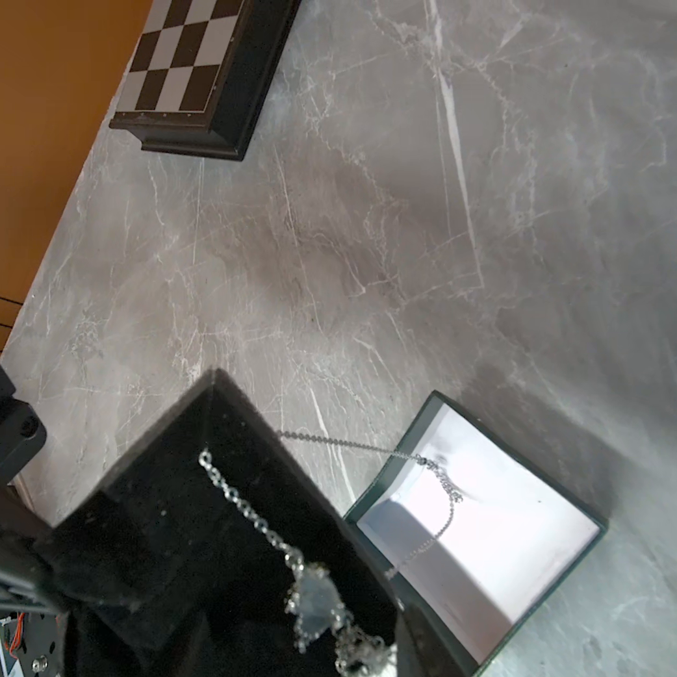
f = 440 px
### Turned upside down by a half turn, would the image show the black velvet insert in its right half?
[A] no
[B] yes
[B]

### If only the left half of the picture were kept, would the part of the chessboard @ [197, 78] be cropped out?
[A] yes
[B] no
[B]

